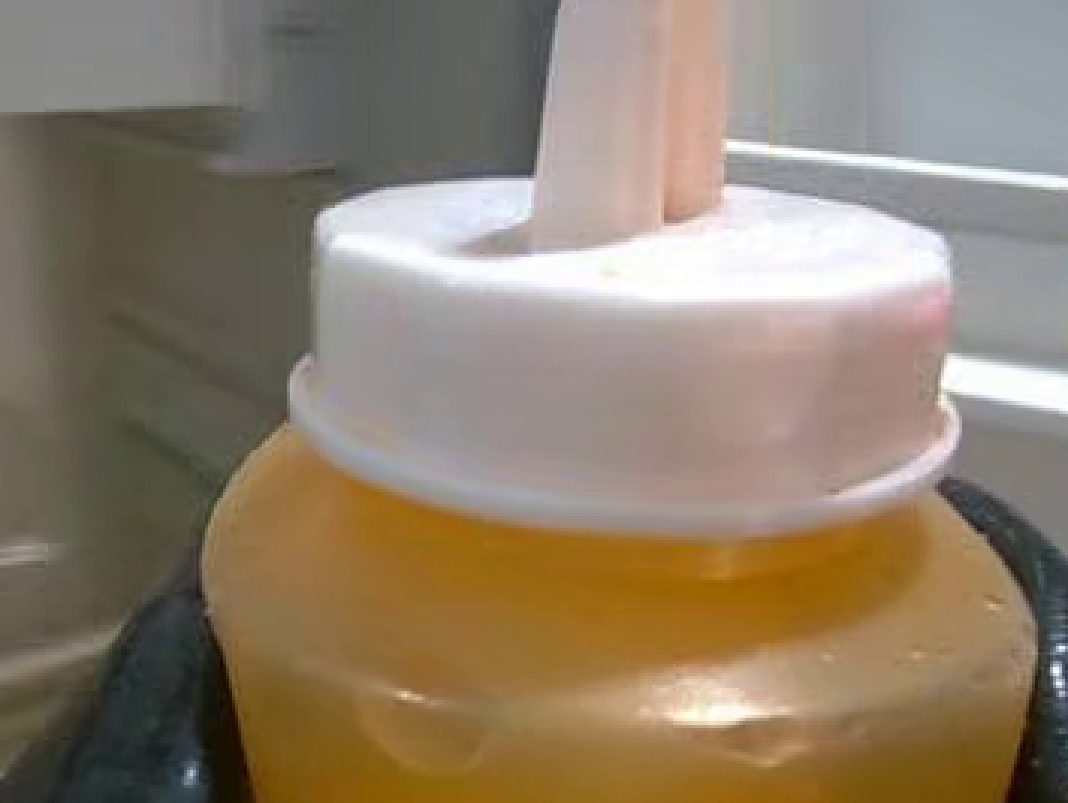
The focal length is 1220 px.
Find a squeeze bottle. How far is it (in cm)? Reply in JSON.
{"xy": [632, 662], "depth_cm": 5.8}
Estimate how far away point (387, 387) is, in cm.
6.2
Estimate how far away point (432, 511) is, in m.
0.062
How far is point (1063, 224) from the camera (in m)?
0.264
